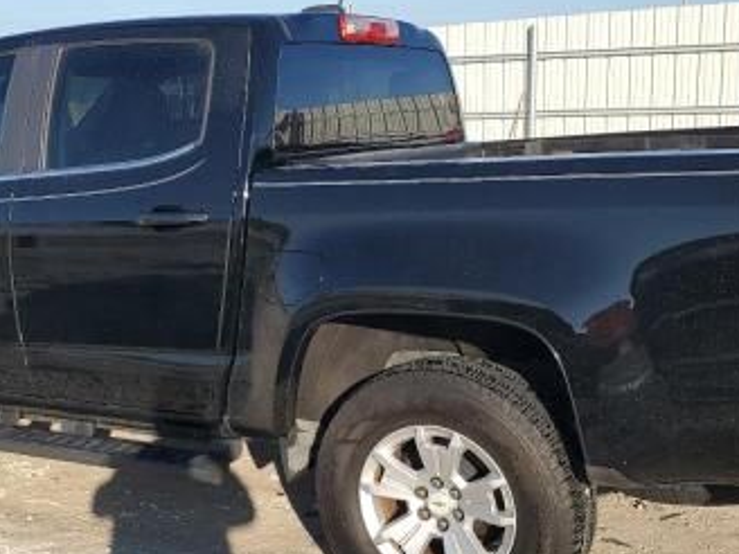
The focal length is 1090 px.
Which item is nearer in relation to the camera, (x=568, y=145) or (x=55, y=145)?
(x=55, y=145)

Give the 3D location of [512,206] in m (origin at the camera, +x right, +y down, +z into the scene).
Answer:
(0.40, -0.20, 3.16)

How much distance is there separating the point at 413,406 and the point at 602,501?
1.74 meters

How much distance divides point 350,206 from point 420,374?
0.57 m

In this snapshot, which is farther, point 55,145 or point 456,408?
point 55,145

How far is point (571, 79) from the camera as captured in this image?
17.5m

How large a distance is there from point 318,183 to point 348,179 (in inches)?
4.2

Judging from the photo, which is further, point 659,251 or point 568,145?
point 568,145

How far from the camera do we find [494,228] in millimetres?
3181

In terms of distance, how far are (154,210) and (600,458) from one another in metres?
1.72

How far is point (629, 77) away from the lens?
1699 centimetres

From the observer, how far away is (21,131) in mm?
4252

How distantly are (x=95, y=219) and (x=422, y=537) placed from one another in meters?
1.62

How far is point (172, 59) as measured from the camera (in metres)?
4.01

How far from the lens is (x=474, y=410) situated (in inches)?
130

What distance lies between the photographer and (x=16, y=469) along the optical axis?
517cm

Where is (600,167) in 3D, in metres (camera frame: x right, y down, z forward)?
(0.63, -0.30, 3.07)

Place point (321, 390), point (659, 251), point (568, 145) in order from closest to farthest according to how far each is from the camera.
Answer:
point (659, 251) < point (321, 390) < point (568, 145)

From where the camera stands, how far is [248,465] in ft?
17.1

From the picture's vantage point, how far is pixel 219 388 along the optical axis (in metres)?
3.77

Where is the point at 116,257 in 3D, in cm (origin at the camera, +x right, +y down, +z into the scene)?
(-91, -7, 390)

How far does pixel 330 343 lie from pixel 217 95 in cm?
96

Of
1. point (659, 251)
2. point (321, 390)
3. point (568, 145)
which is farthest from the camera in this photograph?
point (568, 145)
